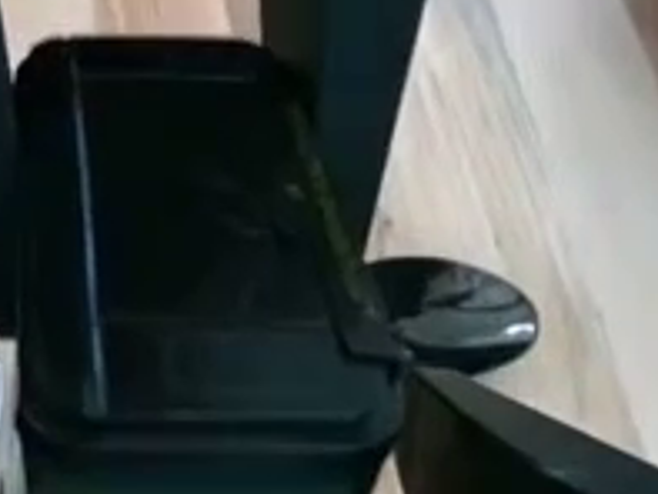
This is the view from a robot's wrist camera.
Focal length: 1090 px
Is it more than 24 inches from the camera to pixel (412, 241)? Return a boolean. false
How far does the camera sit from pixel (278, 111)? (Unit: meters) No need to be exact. ~0.11 meters
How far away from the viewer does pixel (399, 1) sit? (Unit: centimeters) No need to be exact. ~12 centimeters
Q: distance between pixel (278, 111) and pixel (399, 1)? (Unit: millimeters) ~18 millimeters
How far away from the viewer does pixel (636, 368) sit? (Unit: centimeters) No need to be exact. ~32 centimeters
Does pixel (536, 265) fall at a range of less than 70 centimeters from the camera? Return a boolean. true
